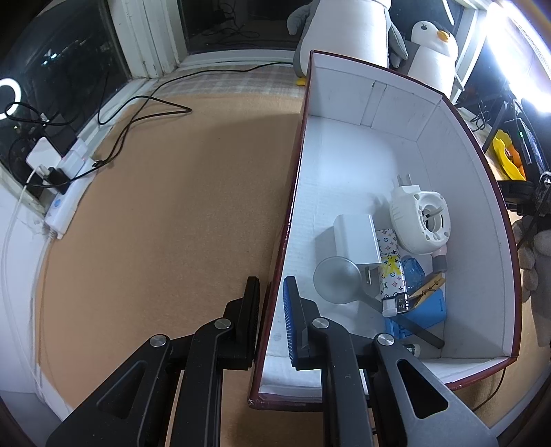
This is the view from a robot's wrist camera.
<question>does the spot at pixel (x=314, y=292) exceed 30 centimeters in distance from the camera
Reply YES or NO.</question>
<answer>NO</answer>
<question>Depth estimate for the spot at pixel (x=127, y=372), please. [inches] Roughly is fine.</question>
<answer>2 inches</answer>
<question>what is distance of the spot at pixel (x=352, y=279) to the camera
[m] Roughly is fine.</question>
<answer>0.16 meters</answer>
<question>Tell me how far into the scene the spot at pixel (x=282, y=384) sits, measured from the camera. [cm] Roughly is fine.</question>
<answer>14 centimeters</answer>
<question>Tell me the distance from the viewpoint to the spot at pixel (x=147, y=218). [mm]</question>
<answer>204 millimeters</answer>
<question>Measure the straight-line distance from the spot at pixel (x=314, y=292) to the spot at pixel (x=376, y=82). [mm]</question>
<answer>260 millimeters</answer>
